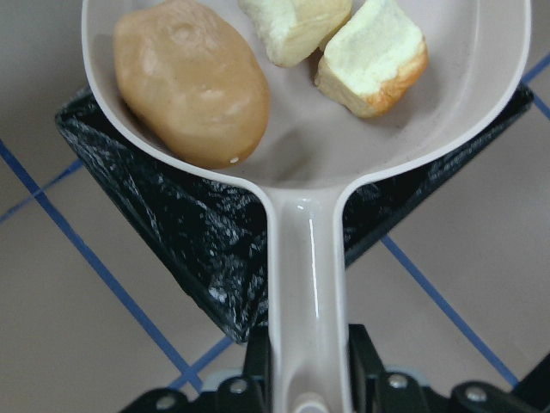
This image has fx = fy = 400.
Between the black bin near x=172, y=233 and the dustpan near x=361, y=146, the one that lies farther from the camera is the black bin.
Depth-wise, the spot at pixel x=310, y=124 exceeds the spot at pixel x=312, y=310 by 3.2in.
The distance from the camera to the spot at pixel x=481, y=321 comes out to 16.5in.
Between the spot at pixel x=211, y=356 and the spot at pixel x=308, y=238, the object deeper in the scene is the spot at pixel x=211, y=356.
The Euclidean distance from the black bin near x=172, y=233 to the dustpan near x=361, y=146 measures 5.5in.
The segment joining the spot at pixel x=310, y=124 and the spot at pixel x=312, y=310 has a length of 4.7in.
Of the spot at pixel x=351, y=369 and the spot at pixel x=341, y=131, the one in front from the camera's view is the spot at pixel x=351, y=369.
